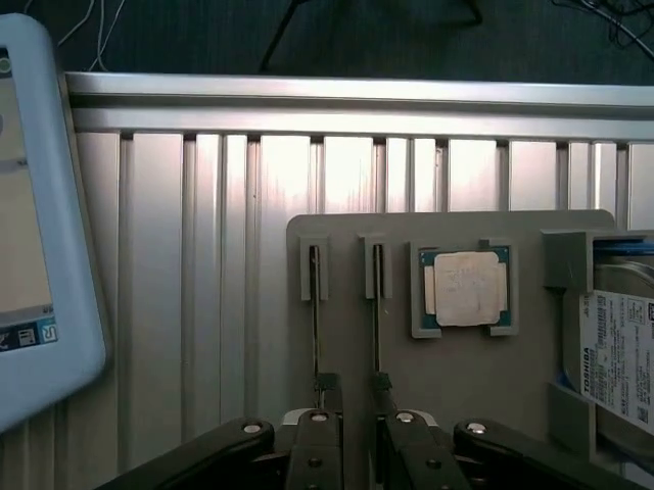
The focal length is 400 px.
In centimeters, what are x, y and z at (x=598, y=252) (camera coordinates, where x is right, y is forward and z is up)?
(14.8, 21.7, -0.1)

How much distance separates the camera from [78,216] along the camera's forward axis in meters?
0.222

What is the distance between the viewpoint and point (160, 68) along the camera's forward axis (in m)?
1.071

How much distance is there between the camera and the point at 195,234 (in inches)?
9.99

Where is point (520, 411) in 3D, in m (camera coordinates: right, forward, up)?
(0.122, 0.250, -0.101)

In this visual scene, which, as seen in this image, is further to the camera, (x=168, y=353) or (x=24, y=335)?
(x=168, y=353)

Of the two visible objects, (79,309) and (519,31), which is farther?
(519,31)

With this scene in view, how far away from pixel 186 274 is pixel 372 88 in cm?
16.7

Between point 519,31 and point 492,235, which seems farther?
point 519,31

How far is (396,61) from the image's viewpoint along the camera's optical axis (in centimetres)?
107.4

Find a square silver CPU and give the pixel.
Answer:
[467,289]

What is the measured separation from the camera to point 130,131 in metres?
0.252

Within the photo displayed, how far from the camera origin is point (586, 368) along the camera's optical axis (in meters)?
0.222

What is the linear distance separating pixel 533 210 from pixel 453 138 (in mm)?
68

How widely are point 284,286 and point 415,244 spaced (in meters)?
0.084

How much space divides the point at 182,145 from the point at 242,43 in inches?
37.92

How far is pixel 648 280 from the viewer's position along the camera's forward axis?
18.1 cm

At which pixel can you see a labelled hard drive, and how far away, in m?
(618, 357), 0.197 m

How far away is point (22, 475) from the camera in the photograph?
25.1cm
